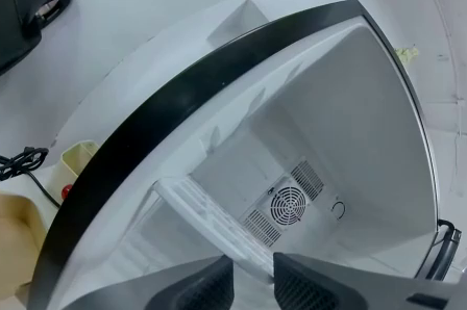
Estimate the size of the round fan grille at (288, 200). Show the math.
Physical size: about 8.1 cm
Edge pixels: (288, 186), (288, 225)
Apparent size = 225 - 186 = 39 px
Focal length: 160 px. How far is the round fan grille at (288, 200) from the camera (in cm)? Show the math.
Distance from the camera = focal length * physical size / apparent size = 160 * 8.1 / 39 = 33.2 cm
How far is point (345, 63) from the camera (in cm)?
14.0
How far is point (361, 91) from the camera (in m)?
0.15
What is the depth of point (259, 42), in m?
0.07
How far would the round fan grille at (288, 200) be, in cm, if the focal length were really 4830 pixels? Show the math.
Distance from the camera = focal length * physical size / apparent size = 4830 * 8.1 / 39 = 1003.2 cm
